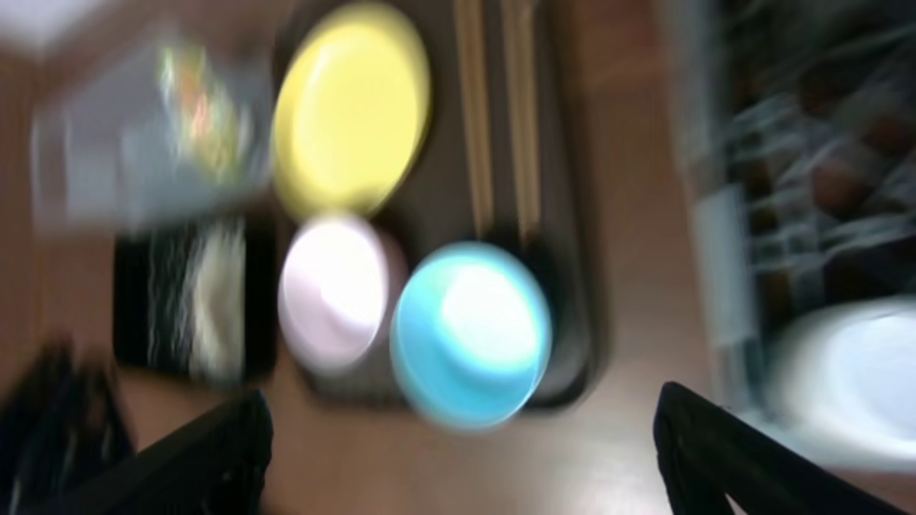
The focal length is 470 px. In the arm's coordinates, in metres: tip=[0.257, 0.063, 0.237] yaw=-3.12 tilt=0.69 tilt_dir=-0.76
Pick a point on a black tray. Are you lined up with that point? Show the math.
Black tray: pixel (427, 219)
Going straight down, the gripper lands at: (642, 320)
Offset right in the picture ≈ -0.170 m
Offset up in the picture ≈ 0.075 m
Picture right, in the arm's axes = (cos(yaw), sin(yaw)) = (cos(-3.12), sin(-3.12)) = (-1.000, -0.022)
Picture up, in the arm's axes = (-sin(yaw), cos(yaw)) = (0.022, -1.000)
Move = offset right · picture right + offset up · picture up = -0.170 · (-1.000, -0.022) + 0.075 · (0.022, -1.000) = (0.172, -0.071) m
New position = tip + move = (0.257, 0.063) + (0.172, -0.071) = (0.429, -0.008) m
Length of the move = √(0.172² + (-0.071)²) = 0.186 m
Lined up (within 0.02 m)? 0.186 ≥ 0.02, so no
